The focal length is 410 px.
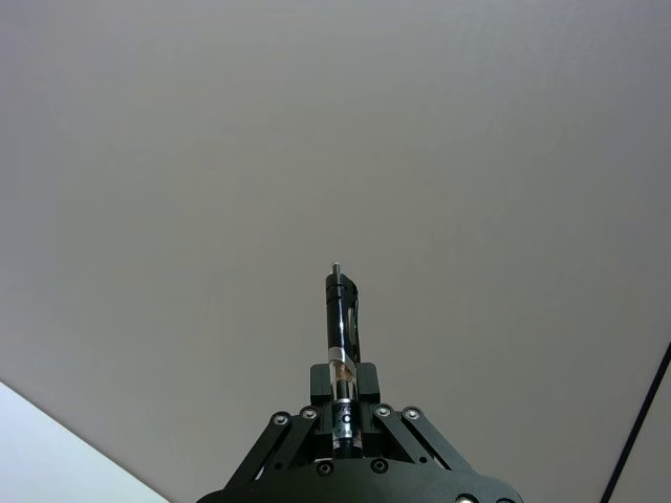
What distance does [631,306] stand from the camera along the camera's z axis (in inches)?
9.99

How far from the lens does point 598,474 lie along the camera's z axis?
0.25 meters

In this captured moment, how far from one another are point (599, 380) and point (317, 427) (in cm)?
21.0

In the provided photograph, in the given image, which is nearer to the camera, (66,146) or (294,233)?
(294,233)

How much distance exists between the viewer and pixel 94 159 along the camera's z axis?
0.40m

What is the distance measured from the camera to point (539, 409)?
26.5cm

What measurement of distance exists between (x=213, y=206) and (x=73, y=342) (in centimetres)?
19.3

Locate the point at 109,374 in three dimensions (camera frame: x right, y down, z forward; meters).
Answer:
(-0.202, 0.112, 0.373)

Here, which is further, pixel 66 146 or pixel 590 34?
pixel 66 146

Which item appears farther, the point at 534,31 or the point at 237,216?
the point at 237,216

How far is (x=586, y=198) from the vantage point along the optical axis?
0.872 ft

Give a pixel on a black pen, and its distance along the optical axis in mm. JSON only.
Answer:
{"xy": [341, 336], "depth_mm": 163}

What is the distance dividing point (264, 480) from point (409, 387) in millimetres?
201

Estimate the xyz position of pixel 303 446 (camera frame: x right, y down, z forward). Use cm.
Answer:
(-0.9, 6.1, 13.0)

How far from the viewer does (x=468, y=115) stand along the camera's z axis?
292 mm

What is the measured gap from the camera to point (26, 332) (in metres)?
0.41

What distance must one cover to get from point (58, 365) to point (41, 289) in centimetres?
7.7

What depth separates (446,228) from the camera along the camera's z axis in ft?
0.96
